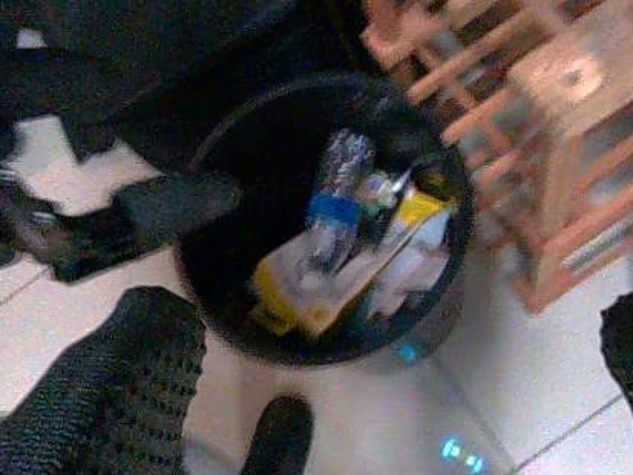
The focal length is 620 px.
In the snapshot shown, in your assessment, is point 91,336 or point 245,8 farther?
point 245,8

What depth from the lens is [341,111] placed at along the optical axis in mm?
539

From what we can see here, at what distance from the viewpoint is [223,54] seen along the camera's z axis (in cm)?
56.4

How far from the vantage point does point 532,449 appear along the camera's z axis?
0.60m

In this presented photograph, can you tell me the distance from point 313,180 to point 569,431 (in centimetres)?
36.1

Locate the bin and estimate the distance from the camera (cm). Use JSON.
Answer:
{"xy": [322, 230], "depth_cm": 57.9}

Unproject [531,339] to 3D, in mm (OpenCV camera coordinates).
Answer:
(226, 108, 629)

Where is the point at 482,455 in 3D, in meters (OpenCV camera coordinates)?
(0.171, 0.226, 0.615)

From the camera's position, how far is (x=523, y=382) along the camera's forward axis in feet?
2.04

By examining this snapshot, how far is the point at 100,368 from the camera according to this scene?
76 mm

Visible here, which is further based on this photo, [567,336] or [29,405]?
[567,336]

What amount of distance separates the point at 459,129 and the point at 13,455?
408mm

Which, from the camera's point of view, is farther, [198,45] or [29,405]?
[198,45]

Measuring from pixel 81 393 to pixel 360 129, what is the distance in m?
0.50

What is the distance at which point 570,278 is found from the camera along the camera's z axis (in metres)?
0.54

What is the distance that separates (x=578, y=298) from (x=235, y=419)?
400mm

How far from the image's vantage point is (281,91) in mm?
517

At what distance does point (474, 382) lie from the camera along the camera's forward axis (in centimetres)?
63.7
